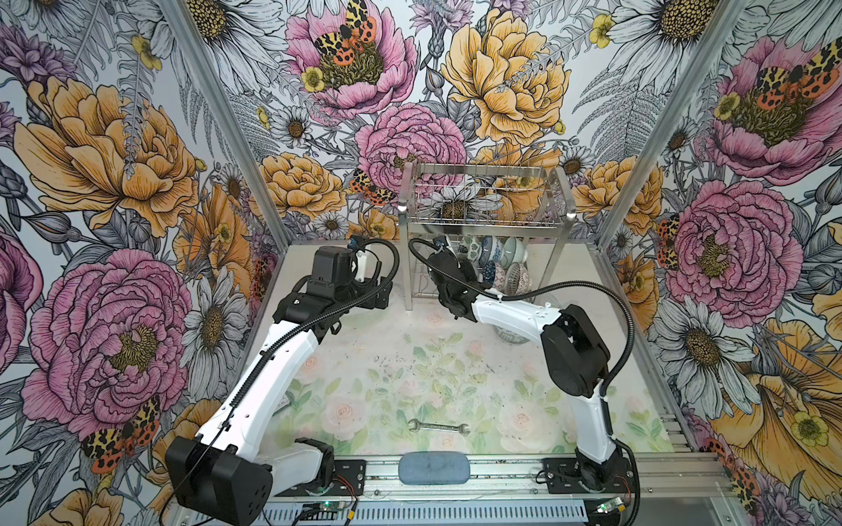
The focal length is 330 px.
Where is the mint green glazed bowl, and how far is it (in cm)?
(514, 250), 105.2 cm
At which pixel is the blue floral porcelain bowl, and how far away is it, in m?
(497, 246), 1.054 m
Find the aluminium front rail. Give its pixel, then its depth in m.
(661, 476), 0.783 m
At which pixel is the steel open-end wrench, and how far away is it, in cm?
(418, 424), 82.2 cm
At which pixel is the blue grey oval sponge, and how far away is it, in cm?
(414, 468), 74.5 cm
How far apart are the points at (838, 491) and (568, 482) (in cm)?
43.3
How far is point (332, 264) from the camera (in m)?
0.555
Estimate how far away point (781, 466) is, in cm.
65.6
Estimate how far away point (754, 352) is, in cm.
70.2
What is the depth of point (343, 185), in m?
1.081
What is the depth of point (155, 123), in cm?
67.6
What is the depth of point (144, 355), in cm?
65.0
